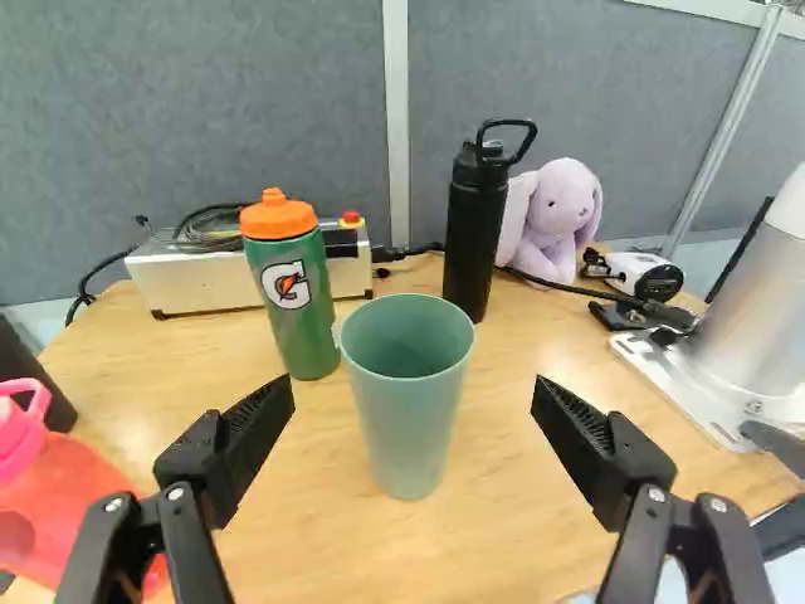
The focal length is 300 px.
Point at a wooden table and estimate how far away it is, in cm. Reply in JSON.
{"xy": [322, 540], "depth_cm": 23.8}
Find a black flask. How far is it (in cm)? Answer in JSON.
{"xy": [477, 225], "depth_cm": 37.3}
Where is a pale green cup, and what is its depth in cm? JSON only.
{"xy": [408, 390], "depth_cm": 16.7}
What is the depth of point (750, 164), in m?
0.816
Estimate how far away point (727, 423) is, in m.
0.318
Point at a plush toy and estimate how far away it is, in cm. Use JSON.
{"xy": [559, 215], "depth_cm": 48.5}
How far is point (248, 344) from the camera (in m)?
0.423
